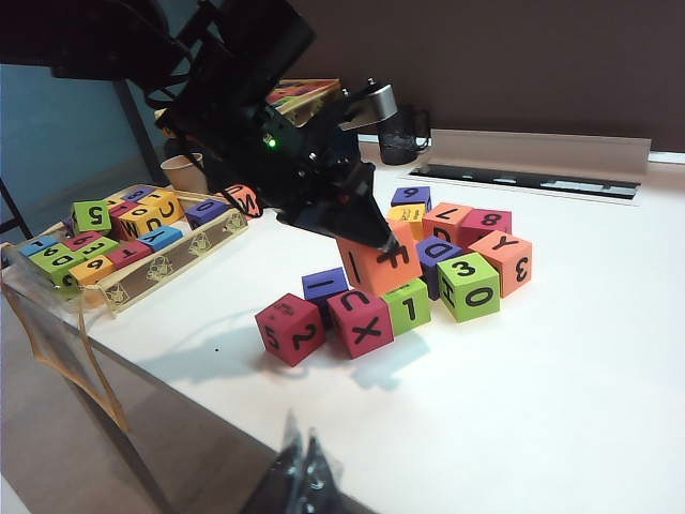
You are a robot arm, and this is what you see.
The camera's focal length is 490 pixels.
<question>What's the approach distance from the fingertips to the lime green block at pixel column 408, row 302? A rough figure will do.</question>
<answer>Approximately 0.36 meters</answer>
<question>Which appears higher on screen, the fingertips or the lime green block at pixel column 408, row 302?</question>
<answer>The lime green block at pixel column 408, row 302</answer>
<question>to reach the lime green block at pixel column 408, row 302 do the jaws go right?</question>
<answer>Yes</answer>
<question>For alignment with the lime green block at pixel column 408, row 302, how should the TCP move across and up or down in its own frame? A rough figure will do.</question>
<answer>0.07 meters right, 0.23 meters down</answer>
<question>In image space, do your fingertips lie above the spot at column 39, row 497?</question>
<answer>Yes</answer>
